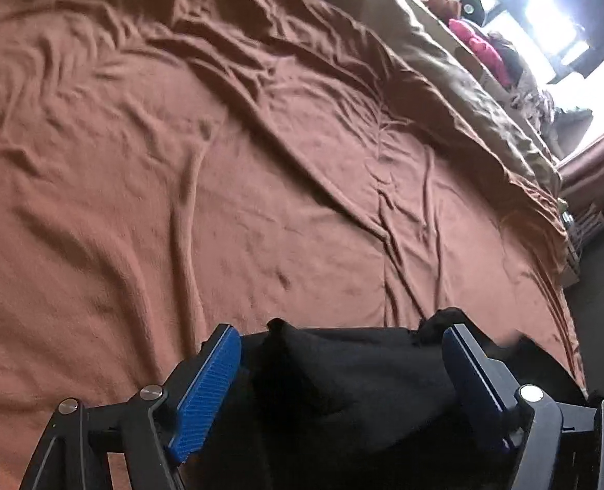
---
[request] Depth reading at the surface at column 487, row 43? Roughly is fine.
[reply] 1194 mm
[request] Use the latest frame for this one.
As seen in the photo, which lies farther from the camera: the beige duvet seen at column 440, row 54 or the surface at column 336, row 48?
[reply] the beige duvet seen at column 440, row 54
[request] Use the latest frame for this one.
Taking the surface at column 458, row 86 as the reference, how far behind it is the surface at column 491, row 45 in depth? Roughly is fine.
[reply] 418 mm
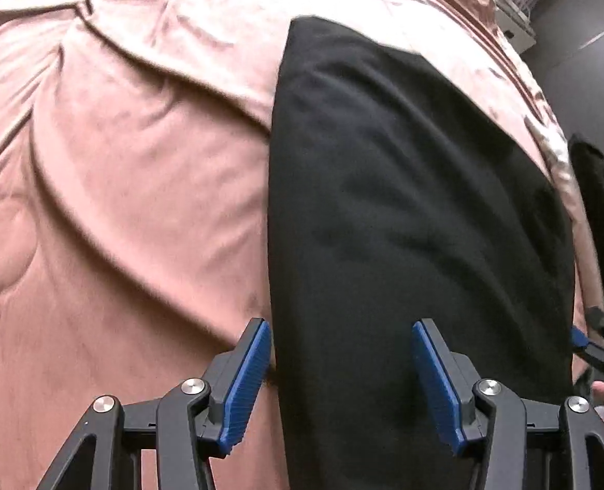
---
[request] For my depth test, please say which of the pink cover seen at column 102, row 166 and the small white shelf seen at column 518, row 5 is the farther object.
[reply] the small white shelf
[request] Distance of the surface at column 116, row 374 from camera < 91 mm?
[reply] nope
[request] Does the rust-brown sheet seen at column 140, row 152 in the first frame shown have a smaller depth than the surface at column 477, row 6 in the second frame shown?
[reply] yep
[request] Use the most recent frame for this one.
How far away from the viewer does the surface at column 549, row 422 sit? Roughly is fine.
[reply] 55 mm
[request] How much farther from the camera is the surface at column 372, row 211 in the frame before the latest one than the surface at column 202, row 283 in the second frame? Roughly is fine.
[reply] 228 mm
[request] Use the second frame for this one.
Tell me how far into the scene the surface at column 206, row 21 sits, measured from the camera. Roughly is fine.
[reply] 218 mm
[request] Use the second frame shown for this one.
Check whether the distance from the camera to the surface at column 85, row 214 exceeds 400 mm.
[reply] nope
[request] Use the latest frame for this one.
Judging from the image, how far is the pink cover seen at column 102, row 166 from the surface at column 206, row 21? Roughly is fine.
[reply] 159 mm
